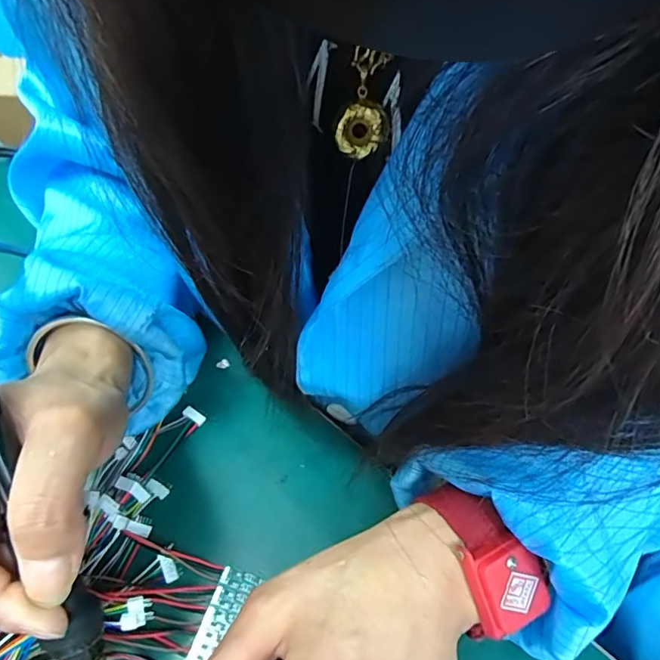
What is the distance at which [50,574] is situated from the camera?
0.161 m

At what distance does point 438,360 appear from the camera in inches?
8.10

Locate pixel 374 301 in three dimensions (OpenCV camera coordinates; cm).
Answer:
(1.7, -1.1, 19.8)

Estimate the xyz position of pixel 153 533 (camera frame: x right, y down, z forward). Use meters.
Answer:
(-0.092, 0.106, 0.254)

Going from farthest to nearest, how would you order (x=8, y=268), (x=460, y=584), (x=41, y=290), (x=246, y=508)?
1. (x=8, y=268)
2. (x=246, y=508)
3. (x=41, y=290)
4. (x=460, y=584)

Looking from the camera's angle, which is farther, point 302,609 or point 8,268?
point 8,268

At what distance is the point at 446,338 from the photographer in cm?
19.9

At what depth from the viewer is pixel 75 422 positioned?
171mm

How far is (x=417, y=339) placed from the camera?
20.3cm

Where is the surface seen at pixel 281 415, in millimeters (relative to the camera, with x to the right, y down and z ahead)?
(-29, 51, 297)

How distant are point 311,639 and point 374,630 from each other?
0.073ft

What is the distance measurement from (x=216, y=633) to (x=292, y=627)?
0.067m

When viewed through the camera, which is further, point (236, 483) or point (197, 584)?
point (236, 483)

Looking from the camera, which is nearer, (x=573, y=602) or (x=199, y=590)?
(x=573, y=602)

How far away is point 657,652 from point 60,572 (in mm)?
264

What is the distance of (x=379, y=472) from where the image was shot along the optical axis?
26.8cm

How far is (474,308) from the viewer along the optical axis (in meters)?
0.187

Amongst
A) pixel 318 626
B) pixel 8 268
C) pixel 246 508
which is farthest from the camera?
pixel 8 268

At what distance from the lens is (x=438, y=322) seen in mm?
196

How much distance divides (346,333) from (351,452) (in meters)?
0.099

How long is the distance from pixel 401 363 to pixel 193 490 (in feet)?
0.466

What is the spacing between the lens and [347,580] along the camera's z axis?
18.2 cm

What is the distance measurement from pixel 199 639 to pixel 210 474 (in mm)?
83
